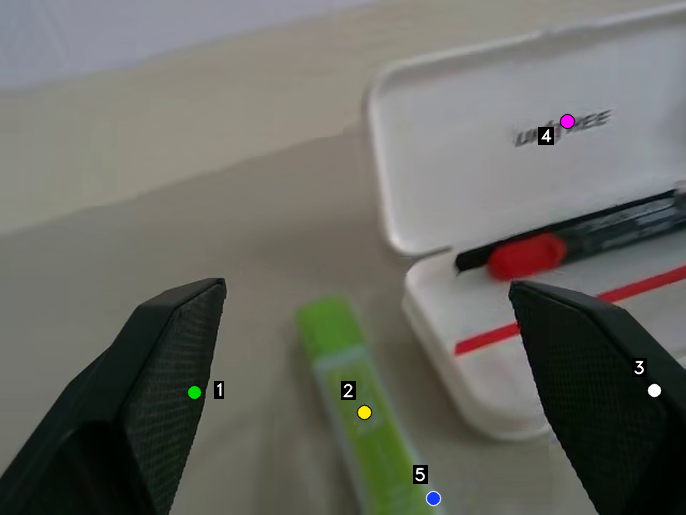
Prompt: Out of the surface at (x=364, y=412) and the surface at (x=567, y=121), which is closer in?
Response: the surface at (x=364, y=412)

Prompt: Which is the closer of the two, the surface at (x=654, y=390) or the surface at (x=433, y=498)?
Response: the surface at (x=654, y=390)

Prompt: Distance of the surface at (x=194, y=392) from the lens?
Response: approximately 0.080 m

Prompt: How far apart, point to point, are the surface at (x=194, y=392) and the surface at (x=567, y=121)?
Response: approximately 0.200 m

